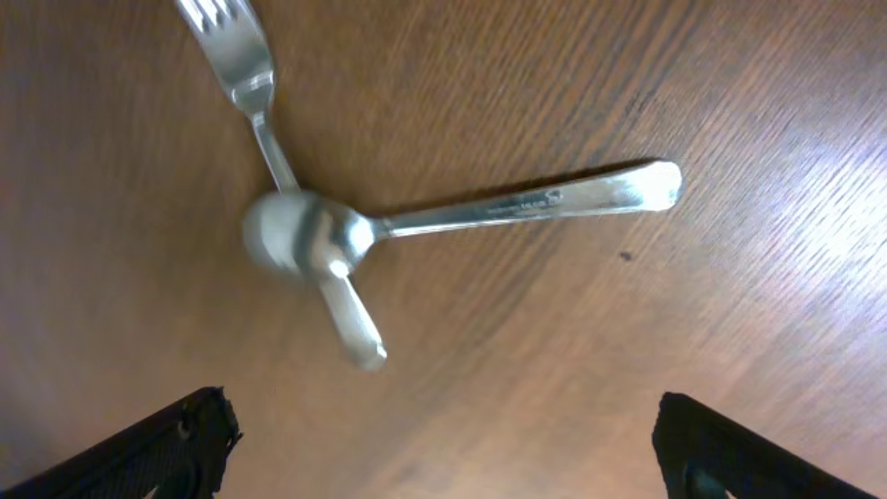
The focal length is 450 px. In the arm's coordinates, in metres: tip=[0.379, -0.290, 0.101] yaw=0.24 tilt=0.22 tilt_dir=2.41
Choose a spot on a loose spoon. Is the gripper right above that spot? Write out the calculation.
Loose spoon: at (458, 219)
Spot straight below the gripper: (471, 268)
Gap right in the image ≈ -0.006 m
Gap up in the image ≈ 0.021 m
Image right, in the arm's axes = (cos(yaw), sin(yaw)) = (cos(0.24), sin(0.24)) = (0.971, 0.238)
Image up, in the arm's axes = (-sin(yaw), cos(yaw)) = (-0.238, 0.971)
Move = gap right × image right + gap up × image up = -0.006 × (0.971, 0.238) + 0.021 × (-0.238, 0.971) = (-0.011, 0.019) m
New position = tip + move = (0.379, -0.290) + (-0.011, 0.019) = (0.368, -0.271) m
Distance to move = √((-0.011)² + 0.019²) = 0.022 m
Lined up (within 0.02 m)? 0.022 ≥ 0.02, so no
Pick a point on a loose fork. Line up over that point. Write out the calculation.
Loose fork: at (244, 69)
Spot straight below the gripper: (471, 268)
Gap right in the image ≈ -0.096 m
Gap up in the image ≈ 0.082 m
Image right, in the arm's axes = (cos(yaw), sin(yaw)) = (cos(0.24), sin(0.24)) = (0.971, 0.238)
Image up, in the arm's axes = (-sin(yaw), cos(yaw)) = (-0.238, 0.971)
Move = gap right × image right + gap up × image up = -0.096 × (0.971, 0.238) + 0.082 × (-0.238, 0.971) = (-0.113, 0.057) m
New position = tip + move = (0.379, -0.290) + (-0.113, 0.057) = (0.266, -0.233) m
Distance to move = √((-0.113)² + 0.057²) = 0.127 m
Lined up before moving (within 0.02 m)? 0.127 ≥ 0.02, so no
